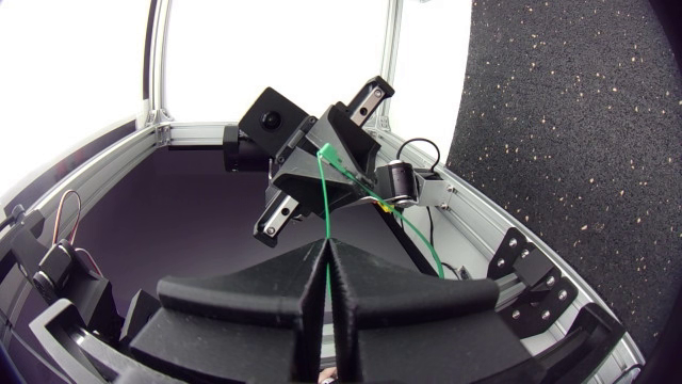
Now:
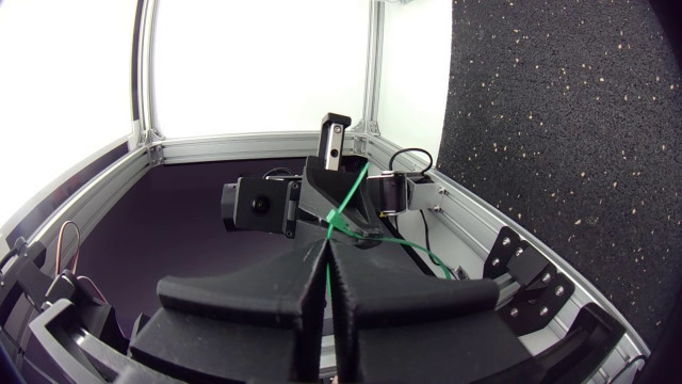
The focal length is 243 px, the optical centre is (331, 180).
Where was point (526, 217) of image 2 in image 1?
[534, 219]
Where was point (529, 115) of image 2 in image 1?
[542, 119]
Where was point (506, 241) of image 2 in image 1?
[513, 242]
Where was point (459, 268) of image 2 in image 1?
[462, 268]
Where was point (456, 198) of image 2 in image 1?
[465, 197]
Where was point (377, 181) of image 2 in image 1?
[386, 169]
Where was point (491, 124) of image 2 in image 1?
[504, 125]
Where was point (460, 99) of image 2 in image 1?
[475, 99]
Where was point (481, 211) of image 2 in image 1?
[489, 211]
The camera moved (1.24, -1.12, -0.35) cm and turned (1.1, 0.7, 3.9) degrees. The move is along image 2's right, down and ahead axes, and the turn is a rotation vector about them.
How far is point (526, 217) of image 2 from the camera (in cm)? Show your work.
Same point in image 1: (534, 219)
Lens distortion: too large to triangulate
Depth ≈ 27.0 cm
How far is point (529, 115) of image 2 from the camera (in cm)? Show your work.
Same point in image 1: (542, 119)
Lens distortion: too large to triangulate
Depth ≈ 25.5 cm
